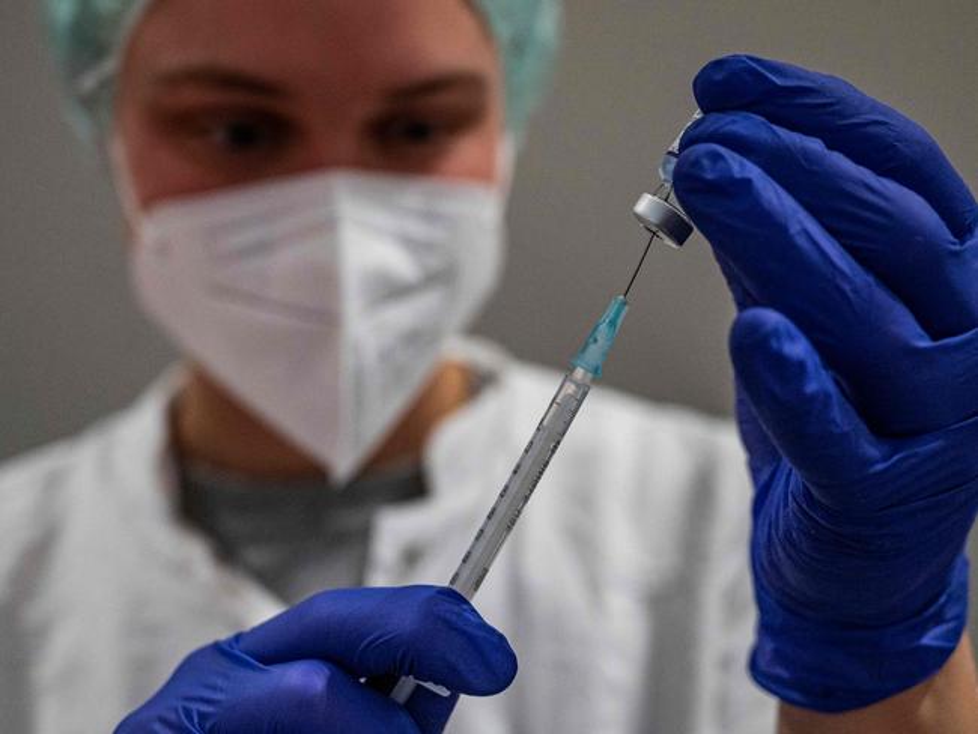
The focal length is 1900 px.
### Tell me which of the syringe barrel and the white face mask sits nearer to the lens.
the syringe barrel

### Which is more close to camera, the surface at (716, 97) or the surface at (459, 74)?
the surface at (716, 97)

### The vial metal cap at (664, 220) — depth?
0.412 m

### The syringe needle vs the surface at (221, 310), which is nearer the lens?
the syringe needle

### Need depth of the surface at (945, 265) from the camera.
0.410 m

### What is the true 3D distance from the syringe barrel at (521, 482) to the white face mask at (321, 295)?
0.189 m

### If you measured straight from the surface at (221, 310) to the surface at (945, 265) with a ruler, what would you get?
0.294 m

